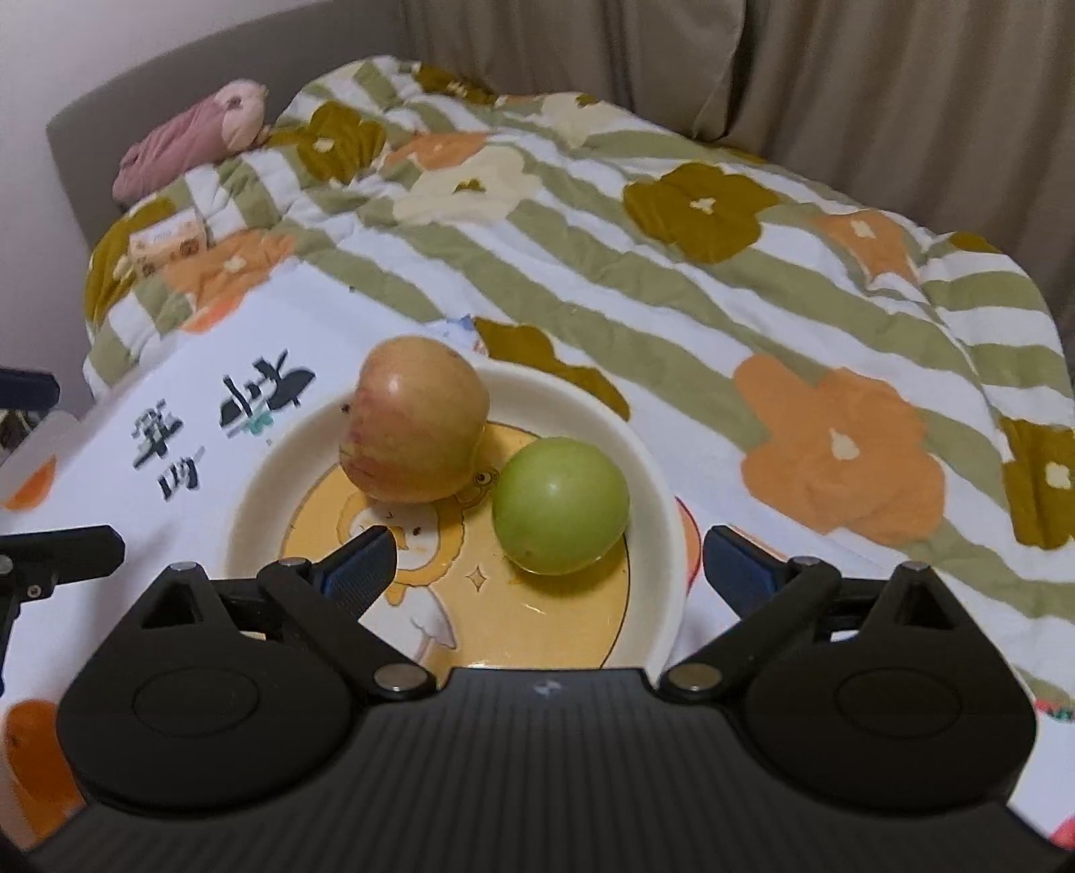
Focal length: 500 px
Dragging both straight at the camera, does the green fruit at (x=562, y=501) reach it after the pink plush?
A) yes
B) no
B
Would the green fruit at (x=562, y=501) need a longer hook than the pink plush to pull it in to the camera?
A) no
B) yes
A
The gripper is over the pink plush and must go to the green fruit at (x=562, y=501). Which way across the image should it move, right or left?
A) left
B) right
B
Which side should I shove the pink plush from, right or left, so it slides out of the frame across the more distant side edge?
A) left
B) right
A
